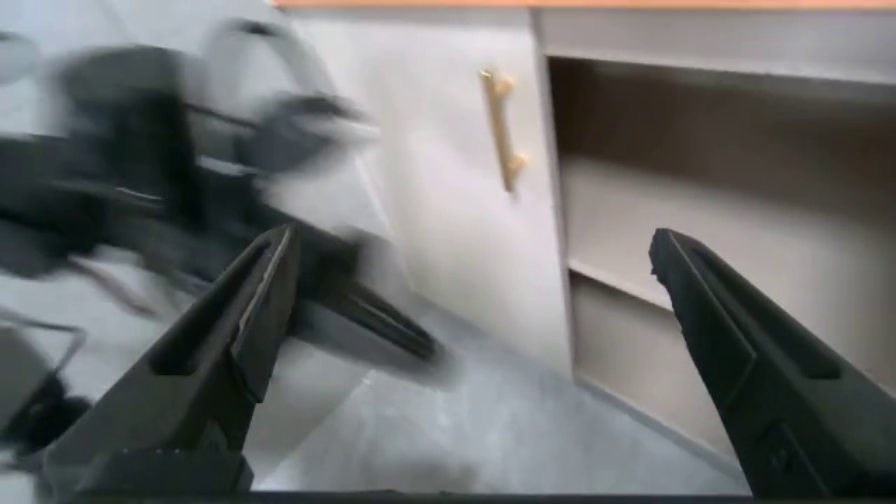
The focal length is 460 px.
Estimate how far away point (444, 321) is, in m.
1.15
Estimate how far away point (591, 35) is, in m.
0.36
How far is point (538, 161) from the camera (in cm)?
50.0
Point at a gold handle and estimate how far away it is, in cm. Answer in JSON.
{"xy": [499, 86], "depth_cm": 45.6}
